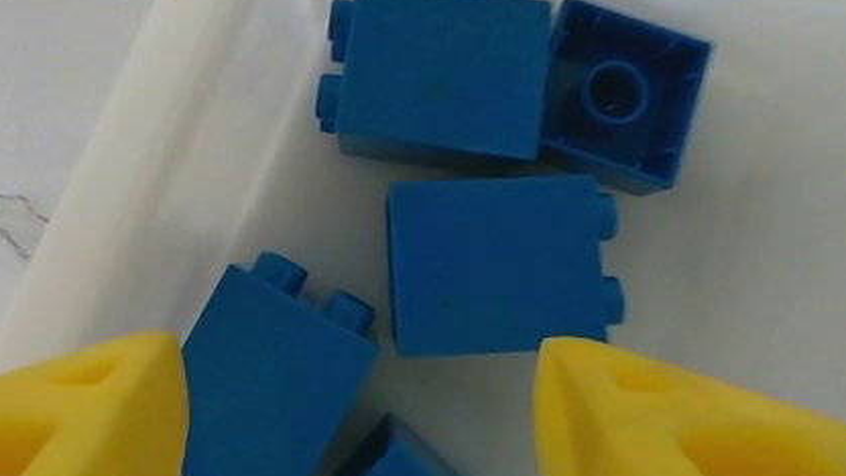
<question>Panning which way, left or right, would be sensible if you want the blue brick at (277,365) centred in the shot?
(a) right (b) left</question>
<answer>(b) left</answer>
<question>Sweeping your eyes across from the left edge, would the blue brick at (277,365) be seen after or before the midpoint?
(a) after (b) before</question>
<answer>(b) before</answer>
